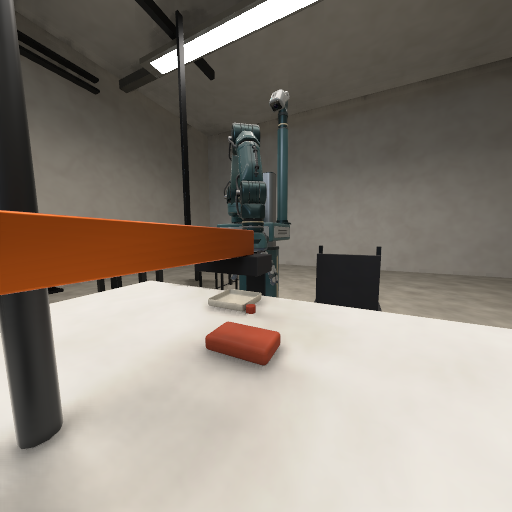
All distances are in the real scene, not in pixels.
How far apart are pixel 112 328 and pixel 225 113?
6.89 metres

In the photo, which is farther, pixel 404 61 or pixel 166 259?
pixel 404 61

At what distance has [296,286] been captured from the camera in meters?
3.79

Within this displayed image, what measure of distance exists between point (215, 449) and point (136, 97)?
6.78 m

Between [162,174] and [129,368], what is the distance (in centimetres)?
630.1

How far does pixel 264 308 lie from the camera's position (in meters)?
0.61

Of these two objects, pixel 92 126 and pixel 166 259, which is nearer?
pixel 166 259

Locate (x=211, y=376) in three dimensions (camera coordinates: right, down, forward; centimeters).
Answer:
(-7.0, 18.9, 32.3)

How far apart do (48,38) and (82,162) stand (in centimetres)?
195.4

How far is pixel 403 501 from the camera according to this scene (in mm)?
171

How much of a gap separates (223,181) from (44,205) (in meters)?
4.74

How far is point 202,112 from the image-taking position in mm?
5835

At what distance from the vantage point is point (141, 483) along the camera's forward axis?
185 mm

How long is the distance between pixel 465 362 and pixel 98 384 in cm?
59.7

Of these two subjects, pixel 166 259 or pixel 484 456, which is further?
pixel 484 456

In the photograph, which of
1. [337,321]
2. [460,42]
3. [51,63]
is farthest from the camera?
[460,42]

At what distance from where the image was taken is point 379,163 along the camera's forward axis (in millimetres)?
5167

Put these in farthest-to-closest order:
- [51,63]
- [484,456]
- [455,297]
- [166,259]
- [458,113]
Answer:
[458,113], [51,63], [455,297], [484,456], [166,259]

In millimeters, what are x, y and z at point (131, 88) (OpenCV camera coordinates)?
(-2639, -3551, 4361)

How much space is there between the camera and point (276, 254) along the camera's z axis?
43.52 inches

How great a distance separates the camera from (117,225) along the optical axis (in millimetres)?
142

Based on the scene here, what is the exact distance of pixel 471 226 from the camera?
14.936ft

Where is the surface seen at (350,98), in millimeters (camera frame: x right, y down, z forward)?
(2422, -4036, 5272)
